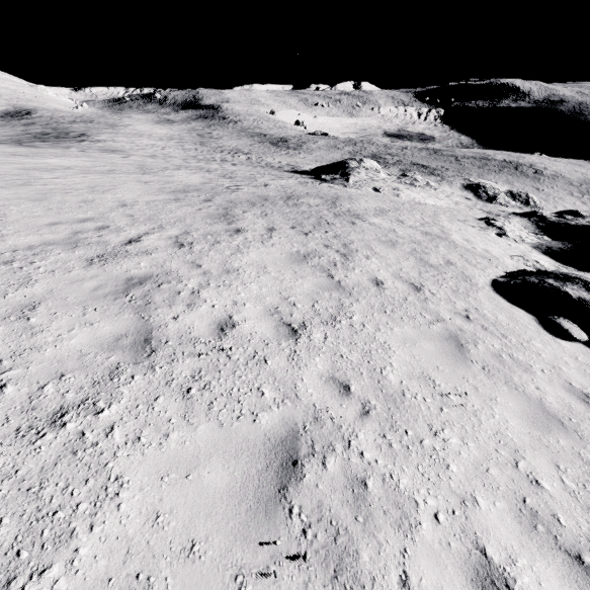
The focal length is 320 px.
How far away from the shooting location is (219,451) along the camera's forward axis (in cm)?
323

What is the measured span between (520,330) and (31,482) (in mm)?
8450

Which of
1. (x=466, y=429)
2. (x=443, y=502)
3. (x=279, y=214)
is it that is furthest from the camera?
(x=279, y=214)

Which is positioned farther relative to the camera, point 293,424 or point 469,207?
point 469,207

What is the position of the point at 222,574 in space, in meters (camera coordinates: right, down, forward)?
(-0.54, 2.06, 2.40)

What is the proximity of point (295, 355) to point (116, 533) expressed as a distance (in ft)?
9.31

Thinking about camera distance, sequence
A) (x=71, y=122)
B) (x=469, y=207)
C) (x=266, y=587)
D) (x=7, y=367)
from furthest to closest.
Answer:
(x=71, y=122) → (x=469, y=207) → (x=7, y=367) → (x=266, y=587)

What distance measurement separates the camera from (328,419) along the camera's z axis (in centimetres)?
386

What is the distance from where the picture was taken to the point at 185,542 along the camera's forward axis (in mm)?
2521

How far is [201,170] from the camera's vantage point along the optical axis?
23.0 meters

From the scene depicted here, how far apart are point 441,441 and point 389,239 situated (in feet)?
28.8

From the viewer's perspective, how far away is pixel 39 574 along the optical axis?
2202 millimetres

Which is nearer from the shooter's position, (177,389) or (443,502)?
(443,502)

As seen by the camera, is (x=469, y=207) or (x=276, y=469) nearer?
(x=276, y=469)

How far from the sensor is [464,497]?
3329 millimetres

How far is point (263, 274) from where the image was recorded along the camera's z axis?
6.97 m

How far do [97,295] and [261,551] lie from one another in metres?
4.42

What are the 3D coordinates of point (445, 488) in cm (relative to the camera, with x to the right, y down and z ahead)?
(156, 200, 338)

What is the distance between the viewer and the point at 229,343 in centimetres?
474

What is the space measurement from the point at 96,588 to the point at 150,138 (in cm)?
6766

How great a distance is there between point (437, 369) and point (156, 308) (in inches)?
181

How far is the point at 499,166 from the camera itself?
46081mm

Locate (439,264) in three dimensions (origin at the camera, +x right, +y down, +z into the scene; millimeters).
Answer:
(4514, -958, 10165)
